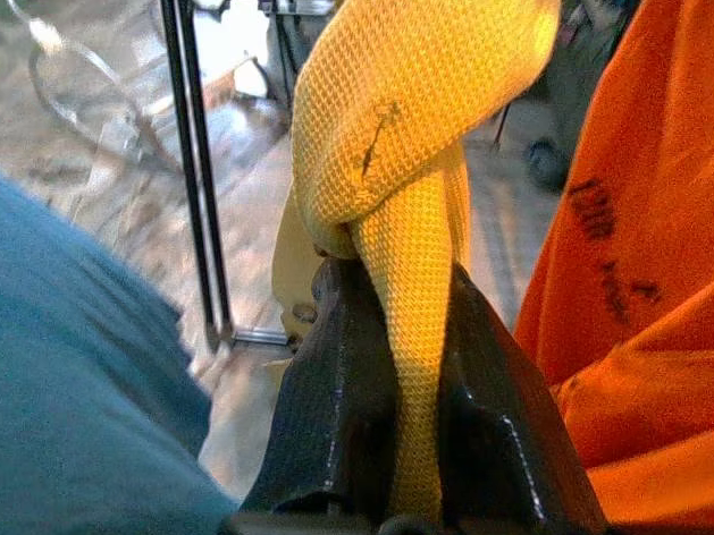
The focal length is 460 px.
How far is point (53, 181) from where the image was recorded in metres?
1.20

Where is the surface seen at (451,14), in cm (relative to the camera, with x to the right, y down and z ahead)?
(1.2, -3.3, 5.9)

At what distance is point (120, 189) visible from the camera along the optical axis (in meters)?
1.18

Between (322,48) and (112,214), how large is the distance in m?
1.22

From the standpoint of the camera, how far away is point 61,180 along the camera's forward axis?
120.6cm

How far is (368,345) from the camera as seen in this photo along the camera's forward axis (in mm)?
63

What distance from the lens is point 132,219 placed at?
1113 mm

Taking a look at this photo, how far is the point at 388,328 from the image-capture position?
6.6 cm

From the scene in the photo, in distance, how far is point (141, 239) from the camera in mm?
1071

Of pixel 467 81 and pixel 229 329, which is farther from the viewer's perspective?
pixel 229 329

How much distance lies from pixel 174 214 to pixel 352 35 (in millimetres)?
1147

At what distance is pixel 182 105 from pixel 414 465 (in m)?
0.71

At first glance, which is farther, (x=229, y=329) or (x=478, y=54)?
(x=229, y=329)

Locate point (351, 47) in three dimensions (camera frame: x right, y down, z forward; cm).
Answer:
(-0.1, -3.1, 6.4)

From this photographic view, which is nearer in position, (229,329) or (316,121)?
(316,121)

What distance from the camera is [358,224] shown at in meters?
0.07

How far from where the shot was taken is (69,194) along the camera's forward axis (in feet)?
3.85

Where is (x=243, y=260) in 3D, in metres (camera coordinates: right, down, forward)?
(-0.253, -0.017, 1.027)

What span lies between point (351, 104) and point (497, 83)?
2.0cm
